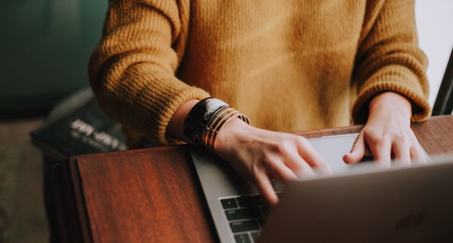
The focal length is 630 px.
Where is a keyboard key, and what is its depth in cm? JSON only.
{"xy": [243, 213], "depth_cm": 70.3}
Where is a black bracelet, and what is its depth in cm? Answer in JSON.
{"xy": [201, 118], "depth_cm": 78.1}
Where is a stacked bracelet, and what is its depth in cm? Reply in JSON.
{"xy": [209, 121], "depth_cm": 77.5}
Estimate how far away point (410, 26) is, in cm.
98.8
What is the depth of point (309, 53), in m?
1.02
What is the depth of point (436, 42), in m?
1.16
